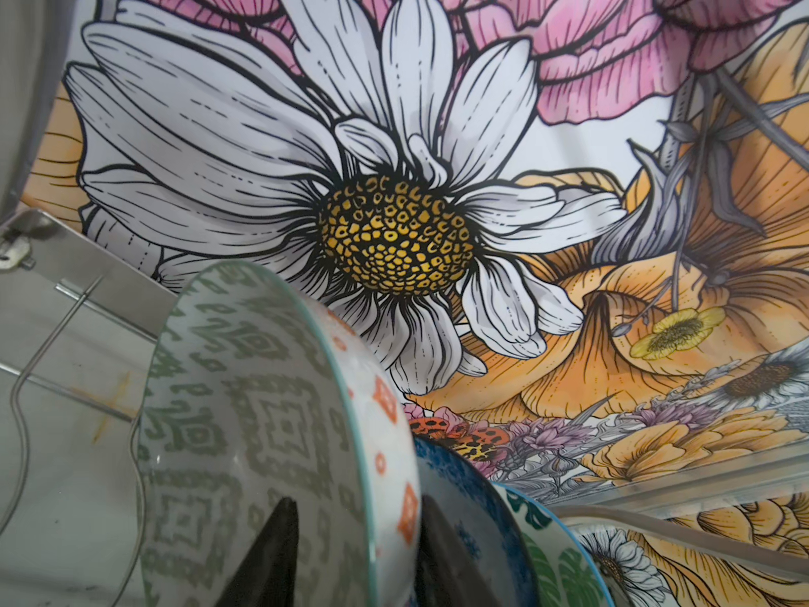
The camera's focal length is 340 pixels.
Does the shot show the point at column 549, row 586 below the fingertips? yes
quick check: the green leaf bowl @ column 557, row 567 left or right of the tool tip right
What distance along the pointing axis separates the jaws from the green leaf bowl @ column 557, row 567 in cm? 4.1 centimeters
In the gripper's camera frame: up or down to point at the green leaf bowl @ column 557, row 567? down
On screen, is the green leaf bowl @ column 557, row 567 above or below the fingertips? below
